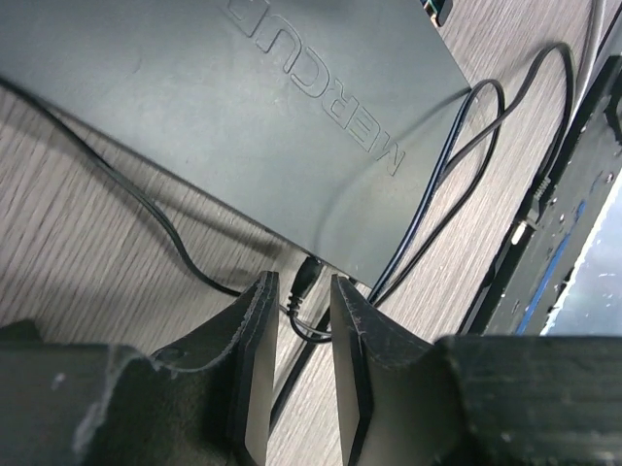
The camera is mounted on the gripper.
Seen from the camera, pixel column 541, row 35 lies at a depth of 24 centimetres.
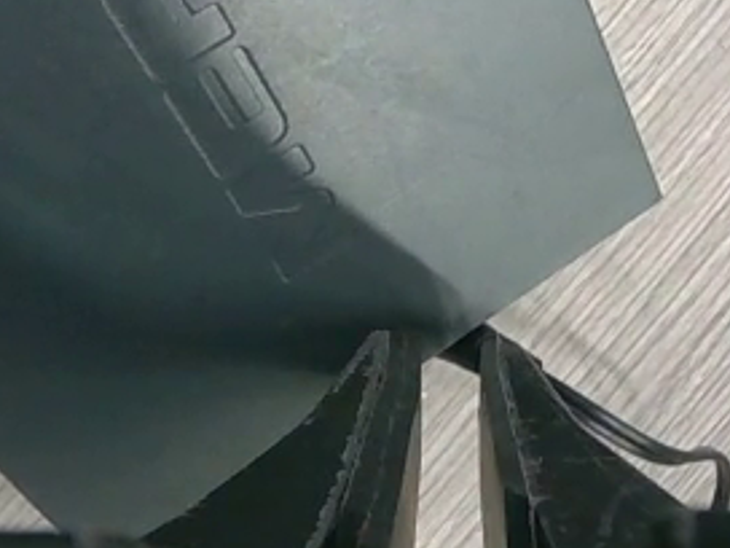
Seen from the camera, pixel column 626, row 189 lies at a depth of 16 centimetres.
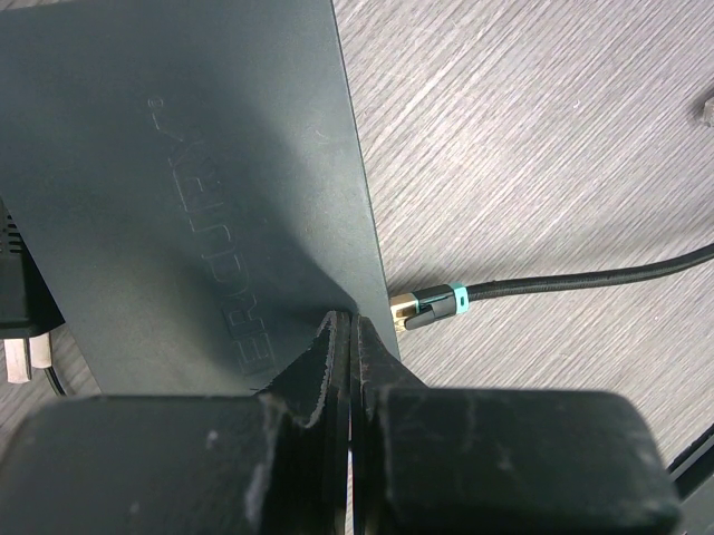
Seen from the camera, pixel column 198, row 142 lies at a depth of 12 centimetres.
